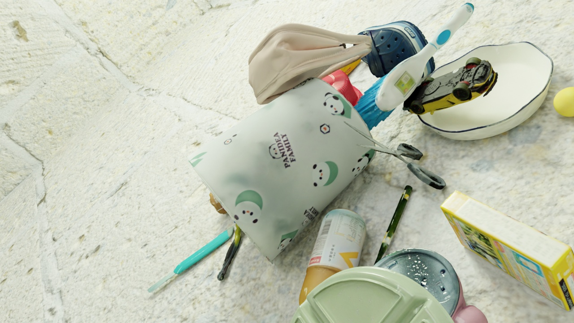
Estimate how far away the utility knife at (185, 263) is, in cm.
83.5
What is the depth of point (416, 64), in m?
0.688
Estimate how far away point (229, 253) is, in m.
0.772
